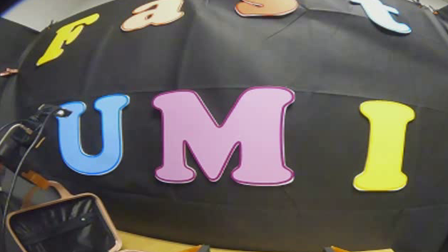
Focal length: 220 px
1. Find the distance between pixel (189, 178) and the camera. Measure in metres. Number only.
0.554
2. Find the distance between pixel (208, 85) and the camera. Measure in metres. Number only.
0.546
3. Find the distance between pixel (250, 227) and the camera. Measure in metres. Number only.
0.522
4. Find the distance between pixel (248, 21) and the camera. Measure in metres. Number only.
0.543
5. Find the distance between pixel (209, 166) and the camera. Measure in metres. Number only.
0.538
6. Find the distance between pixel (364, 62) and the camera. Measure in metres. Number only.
0.462
